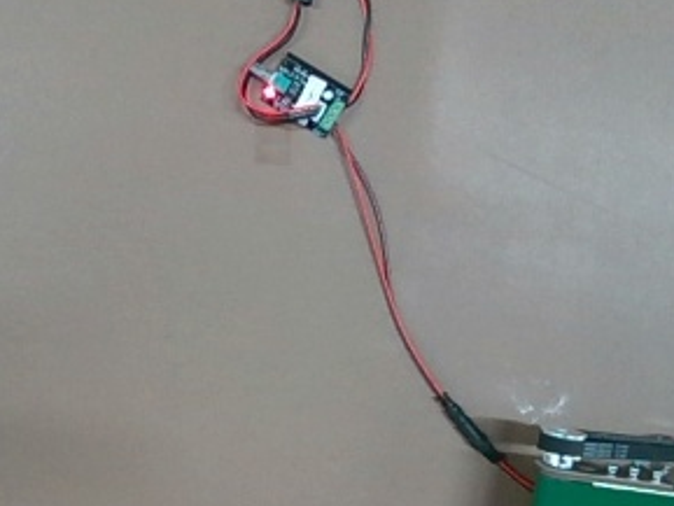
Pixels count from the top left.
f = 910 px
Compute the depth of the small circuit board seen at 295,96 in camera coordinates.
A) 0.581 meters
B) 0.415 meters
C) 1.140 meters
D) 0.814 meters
A
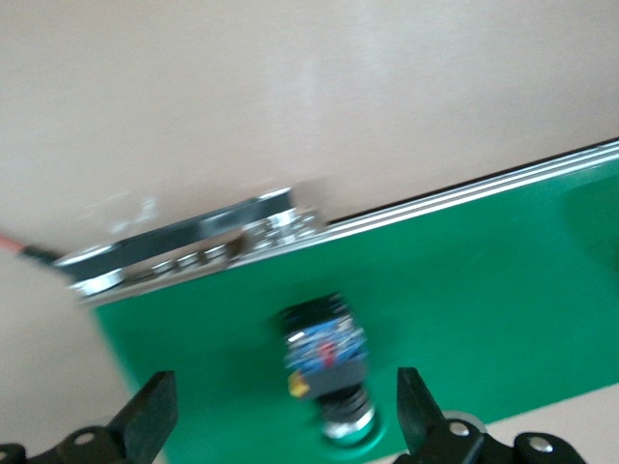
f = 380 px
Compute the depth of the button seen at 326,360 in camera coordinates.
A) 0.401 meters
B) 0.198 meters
B
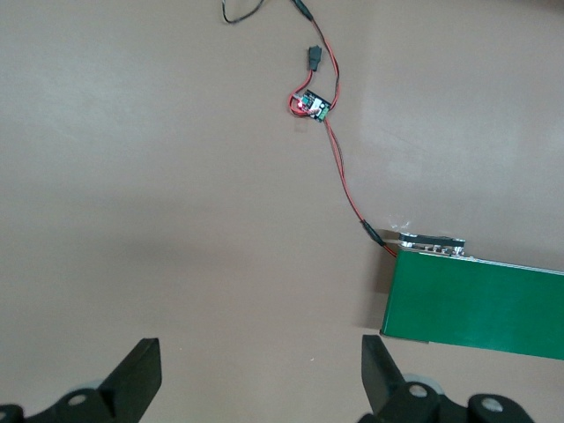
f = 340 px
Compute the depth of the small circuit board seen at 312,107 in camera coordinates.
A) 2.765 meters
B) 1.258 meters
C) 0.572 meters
C
